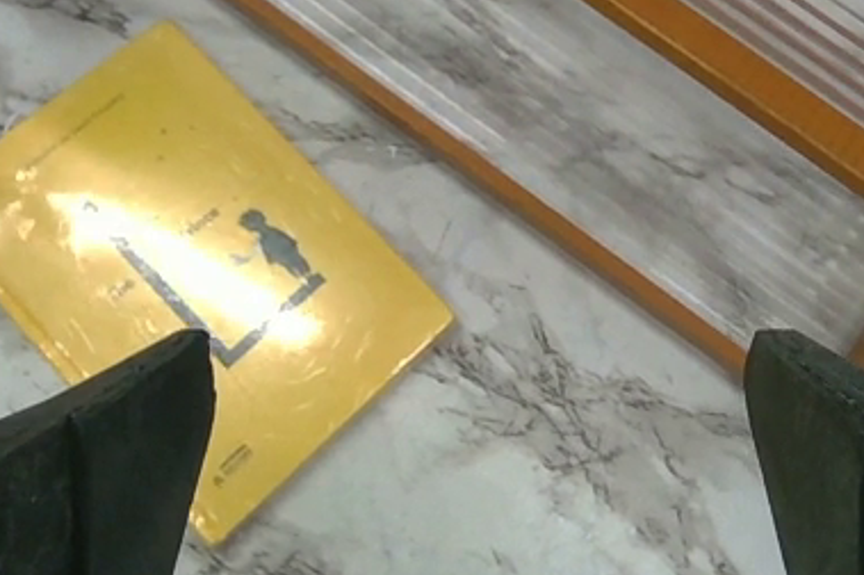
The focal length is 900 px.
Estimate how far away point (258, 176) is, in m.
0.436
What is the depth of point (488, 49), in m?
0.483
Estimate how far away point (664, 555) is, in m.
0.417
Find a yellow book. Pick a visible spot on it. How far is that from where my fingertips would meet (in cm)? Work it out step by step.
Where the fingertips would meet: pixel (480, 345), depth ≈ 14.9 cm
Yellow book: pixel (144, 208), depth ≈ 42.5 cm
Ahead = object depth − fingertip depth = 42.5 − 14.9 = 27.6 cm
Right of the fingertips ≈ -17.2 cm
Down from the fingertips ≈ -3.1 cm
Distance = √(ahead² + right² + down²) = √(27.6² + (-17.2)² + (-3.1)²) = 32.7 cm
